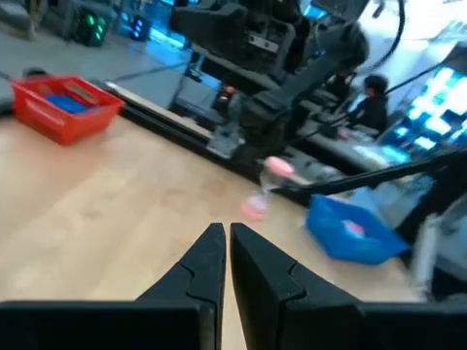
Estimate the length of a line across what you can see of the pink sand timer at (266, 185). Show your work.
Real span: about 10.6 cm
Edges: (247, 216), (283, 161)
Span in the image = sqrt((283 - 247)^2 + (216 - 161)^2) = 66 px
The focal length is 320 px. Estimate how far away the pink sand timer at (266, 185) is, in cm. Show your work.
Depth = focal length * real span / span in the image = 320 * 10.6 / 66 = 51.4 cm
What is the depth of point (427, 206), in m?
0.602
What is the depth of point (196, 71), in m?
1.082
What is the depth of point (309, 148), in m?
0.970
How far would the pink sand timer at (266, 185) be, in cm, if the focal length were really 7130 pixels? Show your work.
Depth = focal length * real span / span in the image = 7130 * 10.6 / 66 = 1145.1 cm
